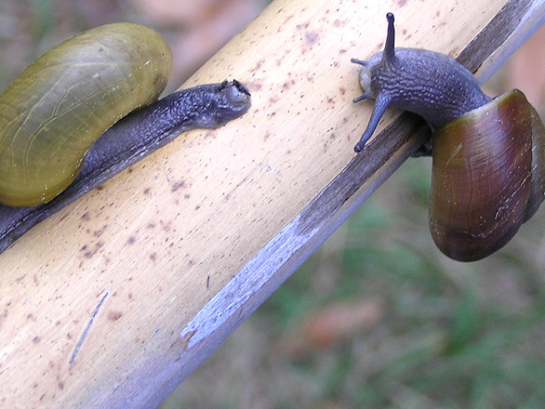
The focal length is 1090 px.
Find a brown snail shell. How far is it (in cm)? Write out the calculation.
Position in the image: (488, 177)
Opposite edges: (453, 258), (522, 93)
Size in the image = √((522 - 453)² + (258 - 93)²) = 179 px
Real size ≈ 2.1 cm
Distance from the camera = focal length × real size / size in the image = 1090 × 2.1 / 179 = 12.8 cm
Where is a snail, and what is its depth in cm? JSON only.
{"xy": [75, 135], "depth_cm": 12.1}
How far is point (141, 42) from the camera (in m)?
0.125
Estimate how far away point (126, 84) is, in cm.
12.3
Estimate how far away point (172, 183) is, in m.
0.115
